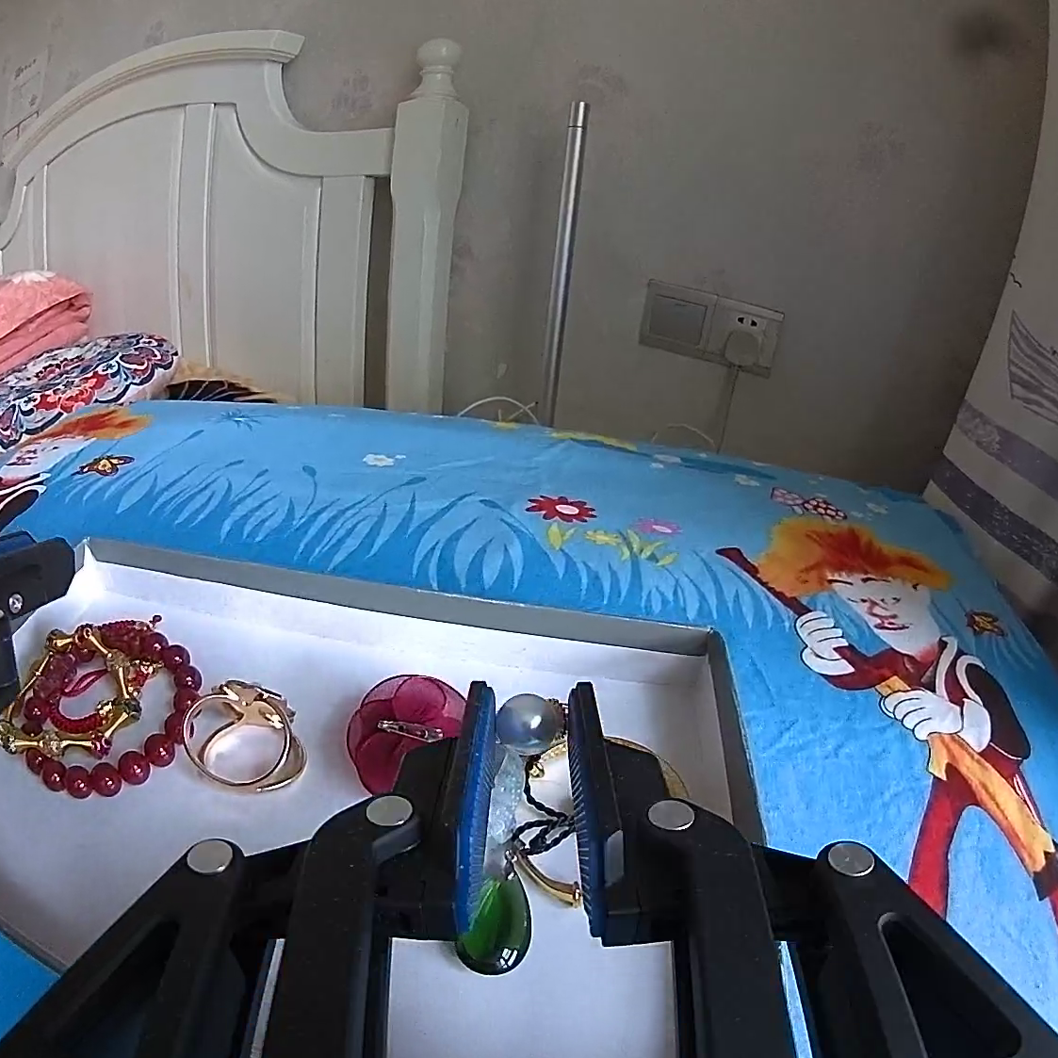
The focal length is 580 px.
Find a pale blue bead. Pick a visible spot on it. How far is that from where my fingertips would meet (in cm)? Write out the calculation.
Where the fingertips would meet: pixel (537, 720), depth ~ 12.9 cm
Pale blue bead: pixel (530, 722), depth ~ 12.2 cm
Ahead = object depth - fingertip depth = 12.2 - 12.9 = -0.7 cm
Right of the fingertips ~ -0.1 cm
Down from the fingertips ~ -0.2 cm
Straight-line distance = sqrt(ahead**2 + right**2 + down**2) = sqrt((-0.7)**2 + (-0.1)**2 + (-0.2)**2) = 0.7 cm
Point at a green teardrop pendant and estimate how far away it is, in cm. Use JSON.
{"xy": [494, 943], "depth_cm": 13.1}
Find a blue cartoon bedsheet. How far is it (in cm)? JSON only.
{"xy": [907, 722], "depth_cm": 21.9}
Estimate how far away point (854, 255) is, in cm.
55.9
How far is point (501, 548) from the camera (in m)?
0.302
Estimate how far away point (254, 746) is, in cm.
17.8
